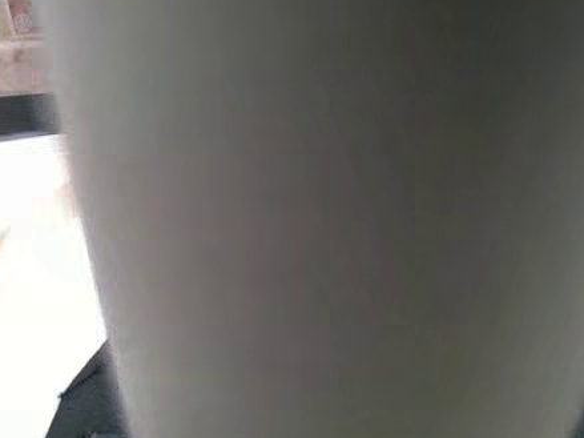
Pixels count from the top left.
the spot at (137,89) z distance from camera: 0.041 m
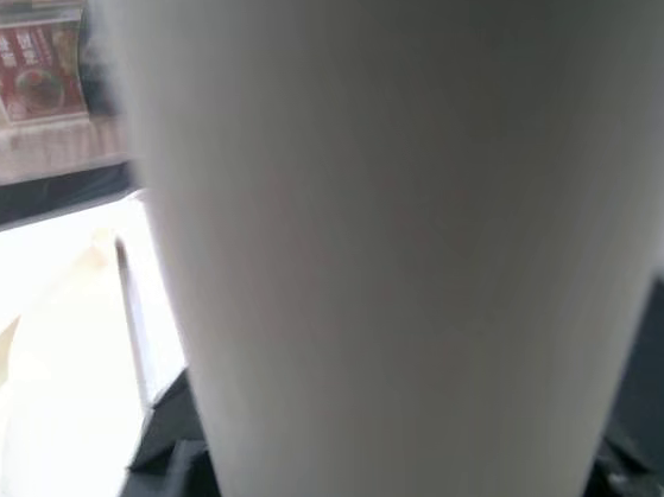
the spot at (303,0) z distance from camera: 0.035 m
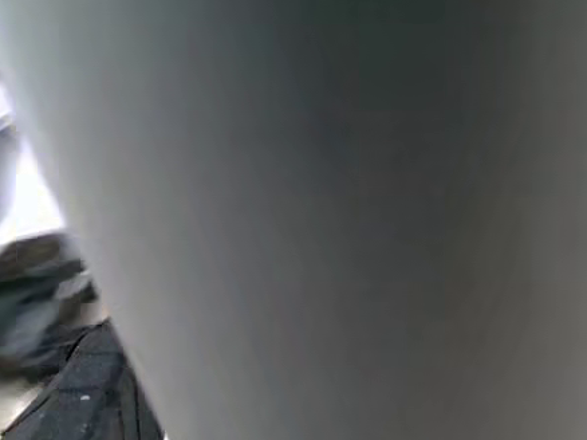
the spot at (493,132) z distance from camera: 0.040 m
